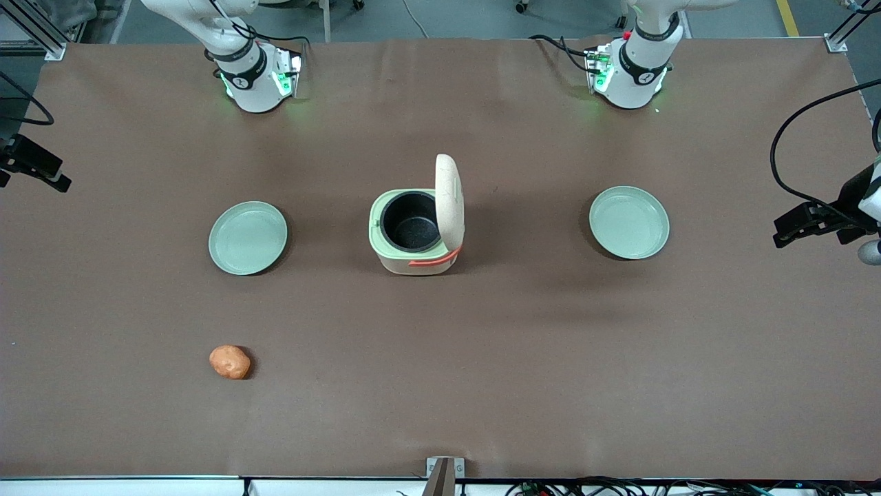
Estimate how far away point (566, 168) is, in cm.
120.7
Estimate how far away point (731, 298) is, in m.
1.082
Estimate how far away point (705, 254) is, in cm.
112.7
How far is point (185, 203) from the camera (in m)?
1.197
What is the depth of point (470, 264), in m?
1.120
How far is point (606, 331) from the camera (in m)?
1.057
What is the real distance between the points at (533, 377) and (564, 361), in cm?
8.1
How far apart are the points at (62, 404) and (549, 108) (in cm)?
140.1
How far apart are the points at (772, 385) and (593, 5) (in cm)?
221.1
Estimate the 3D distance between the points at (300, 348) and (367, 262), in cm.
25.7
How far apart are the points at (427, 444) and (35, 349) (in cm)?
94.6
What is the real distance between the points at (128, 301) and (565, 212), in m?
1.107
